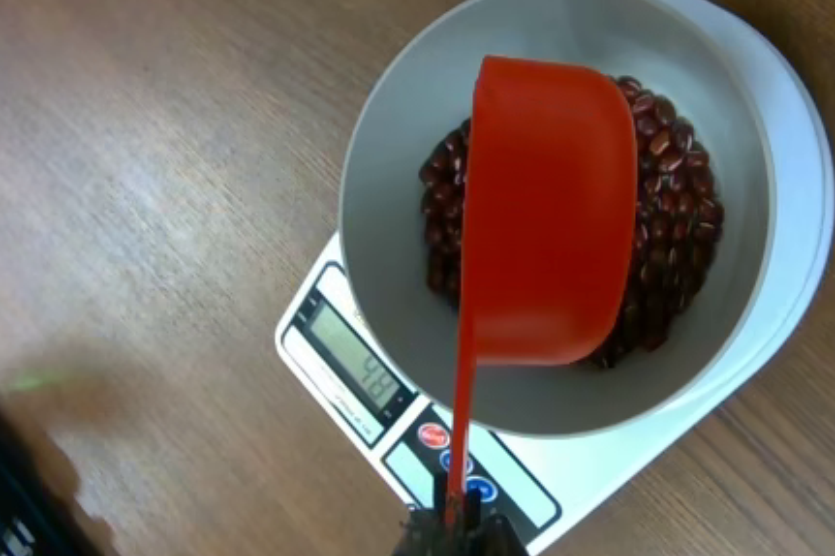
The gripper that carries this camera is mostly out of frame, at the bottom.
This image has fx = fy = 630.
Which way in the onboard image, up or down, gets the tool pointing at the scoop?
A: up
B: down
Answer: A: up
For alignment with the bowl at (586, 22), what lateral step should the arm take?
A: right by 3.0 centimetres
B: left by 3.0 centimetres
Answer: A: right by 3.0 centimetres
gap between jaw tips and the scale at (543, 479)?
A: 15.2 centimetres
B: 7.1 centimetres
Answer: A: 15.2 centimetres
With respect to the gripper, is the display at (357, 361) located on the left or on the right?
A: right
B: left
Answer: B: left
Which side would I find the scoop on relative to my fingers, left or right?
A: right
B: left
Answer: A: right
